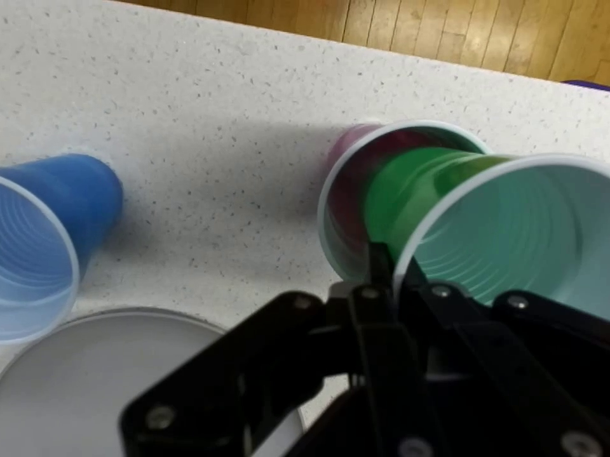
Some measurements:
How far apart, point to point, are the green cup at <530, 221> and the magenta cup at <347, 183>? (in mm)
93 mm.

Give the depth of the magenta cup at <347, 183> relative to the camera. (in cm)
25.5 cm.

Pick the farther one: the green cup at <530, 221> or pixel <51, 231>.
Pixel <51, 231>.

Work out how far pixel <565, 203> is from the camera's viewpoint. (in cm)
18.1 cm.

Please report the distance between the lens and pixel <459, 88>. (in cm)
31.8 cm.

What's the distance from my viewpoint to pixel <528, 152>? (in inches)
13.3 in.

